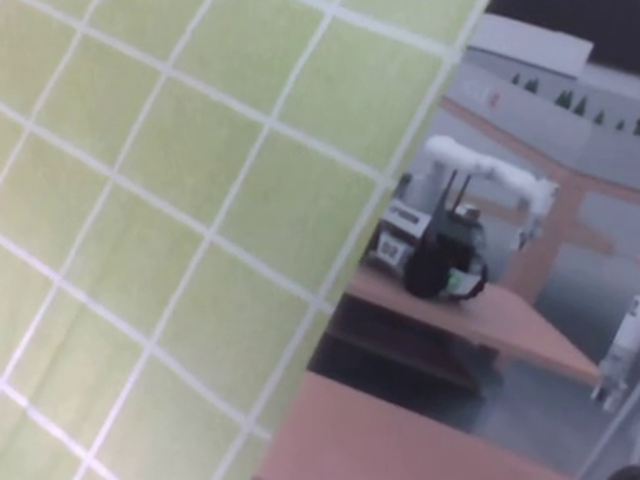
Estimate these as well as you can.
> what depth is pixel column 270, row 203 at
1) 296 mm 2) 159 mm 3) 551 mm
1
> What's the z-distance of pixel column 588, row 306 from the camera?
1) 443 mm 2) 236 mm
2
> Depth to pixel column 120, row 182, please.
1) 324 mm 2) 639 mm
1
